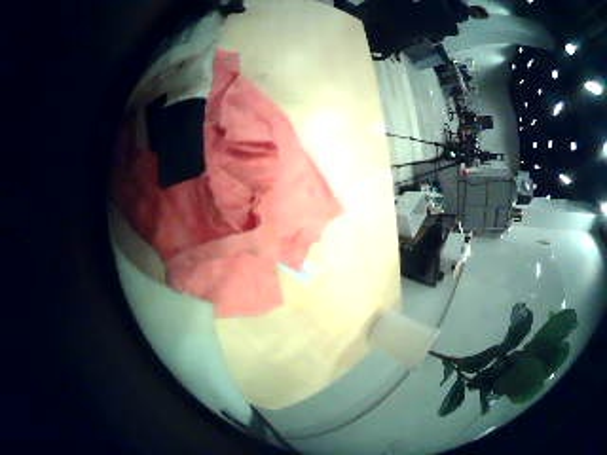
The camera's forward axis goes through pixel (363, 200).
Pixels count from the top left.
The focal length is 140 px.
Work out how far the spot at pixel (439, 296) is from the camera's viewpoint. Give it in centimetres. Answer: The z-distance from the camera to the spot at pixel (439, 296) is 99.8 cm.
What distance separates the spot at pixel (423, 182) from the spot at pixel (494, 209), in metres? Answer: The spot at pixel (423, 182) and the spot at pixel (494, 209) sit about 1.009 m from each other.
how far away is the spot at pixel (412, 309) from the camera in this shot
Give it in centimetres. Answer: Relative to the camera, the spot at pixel (412, 309) sits at a depth of 94.8 cm.
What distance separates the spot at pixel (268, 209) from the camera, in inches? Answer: The distance from the camera to the spot at pixel (268, 209) is 6.4 in.
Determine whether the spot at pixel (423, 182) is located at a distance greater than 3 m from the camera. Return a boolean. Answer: False
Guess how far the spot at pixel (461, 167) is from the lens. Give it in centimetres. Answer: From where the picture was taken, the spot at pixel (461, 167) is about 161.5 cm away.
